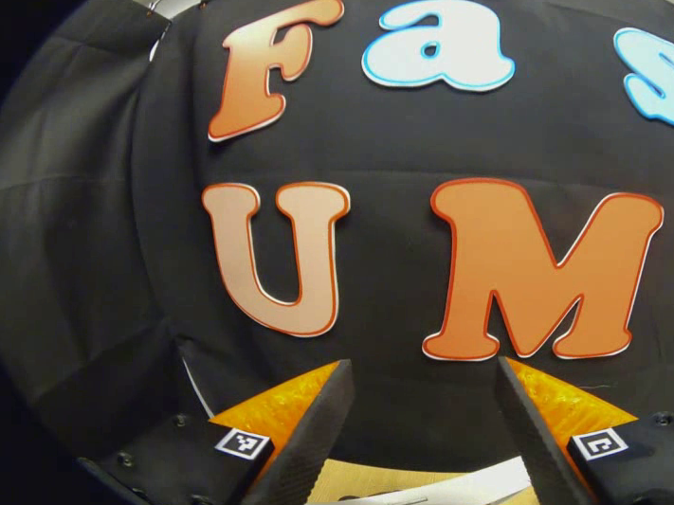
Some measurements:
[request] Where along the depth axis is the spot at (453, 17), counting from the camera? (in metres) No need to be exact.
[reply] 0.31 m
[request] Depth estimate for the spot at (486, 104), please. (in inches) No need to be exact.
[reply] 13 in
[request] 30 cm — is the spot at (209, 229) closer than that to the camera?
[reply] nope
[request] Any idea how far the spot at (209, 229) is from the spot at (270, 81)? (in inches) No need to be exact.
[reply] 13 in
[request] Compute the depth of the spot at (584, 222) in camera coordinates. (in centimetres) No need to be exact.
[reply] 30 cm
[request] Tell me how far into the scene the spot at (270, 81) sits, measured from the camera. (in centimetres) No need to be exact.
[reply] 45 cm
